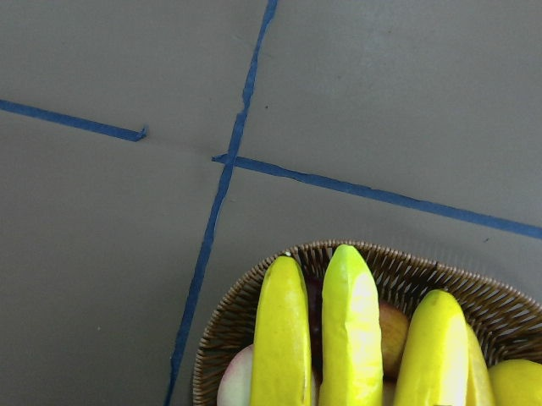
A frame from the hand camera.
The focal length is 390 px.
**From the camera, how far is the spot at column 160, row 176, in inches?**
The spot at column 160, row 176 sits about 14.6 inches away.

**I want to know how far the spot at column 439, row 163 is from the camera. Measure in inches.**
About 14.1 inches from the camera.

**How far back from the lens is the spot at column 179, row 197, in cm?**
The spot at column 179, row 197 sits about 36.9 centimetres away.

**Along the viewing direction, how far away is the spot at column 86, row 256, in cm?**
It's 36.9 centimetres away.

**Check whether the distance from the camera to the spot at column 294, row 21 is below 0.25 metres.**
No

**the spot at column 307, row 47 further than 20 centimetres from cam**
Yes

